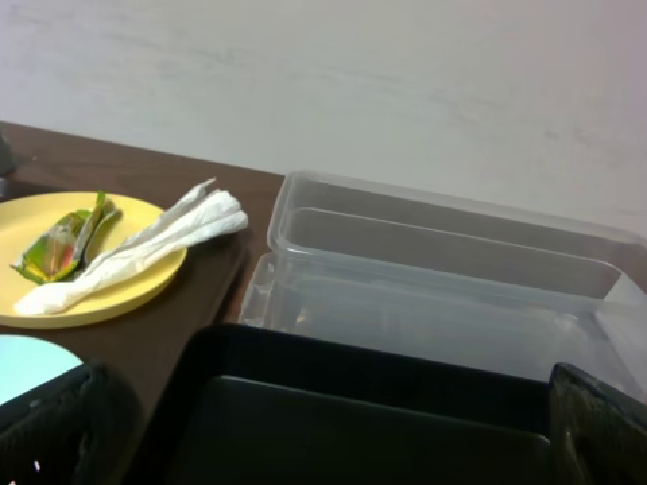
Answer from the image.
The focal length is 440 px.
Q: How far back from the lens is the white napkin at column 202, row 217?
[a] 39 centimetres
[b] 21 centimetres
[c] 74 centimetres
[d] 137 centimetres
A: [a]
